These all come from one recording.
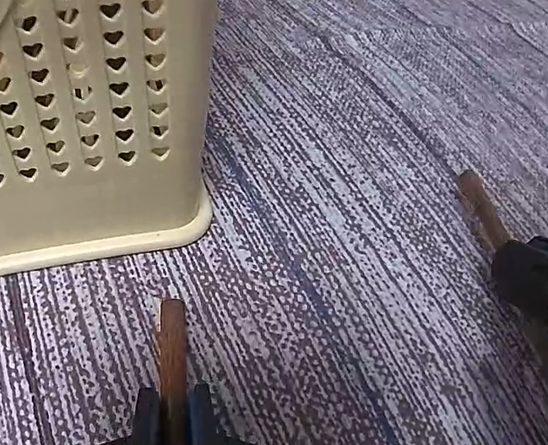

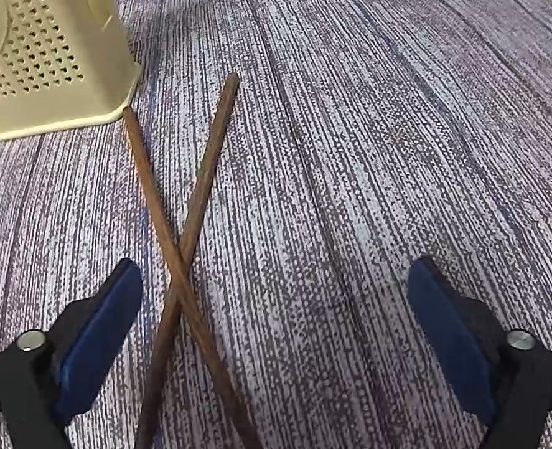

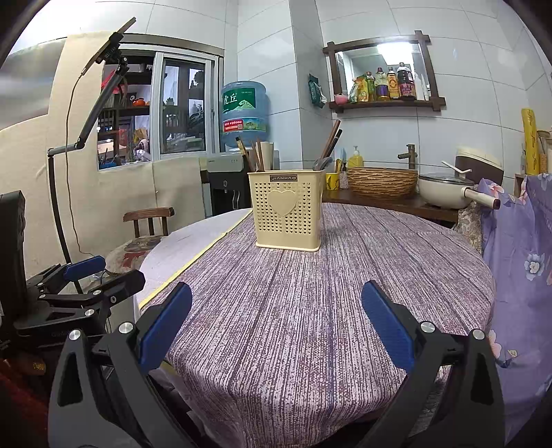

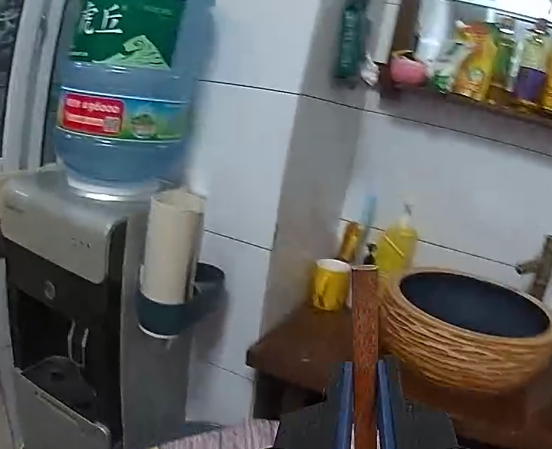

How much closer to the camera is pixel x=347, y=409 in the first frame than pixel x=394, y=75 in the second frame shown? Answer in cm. 8.5cm.
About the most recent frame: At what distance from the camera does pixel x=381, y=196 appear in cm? 119.8cm.
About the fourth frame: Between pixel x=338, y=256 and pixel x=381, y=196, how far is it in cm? 19.3cm.
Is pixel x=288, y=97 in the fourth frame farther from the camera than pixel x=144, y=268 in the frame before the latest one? Yes.
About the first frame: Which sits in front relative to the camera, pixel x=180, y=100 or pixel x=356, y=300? Pixel x=180, y=100.
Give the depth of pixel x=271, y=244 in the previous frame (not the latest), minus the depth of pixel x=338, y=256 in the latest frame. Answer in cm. -76.5cm.
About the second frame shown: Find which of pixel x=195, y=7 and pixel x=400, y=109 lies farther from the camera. Pixel x=195, y=7.
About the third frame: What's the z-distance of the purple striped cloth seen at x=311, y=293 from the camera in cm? 27.5cm.
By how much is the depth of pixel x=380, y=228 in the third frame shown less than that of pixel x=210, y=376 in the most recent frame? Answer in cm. 52.6cm.
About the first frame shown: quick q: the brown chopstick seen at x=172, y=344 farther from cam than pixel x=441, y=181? No.
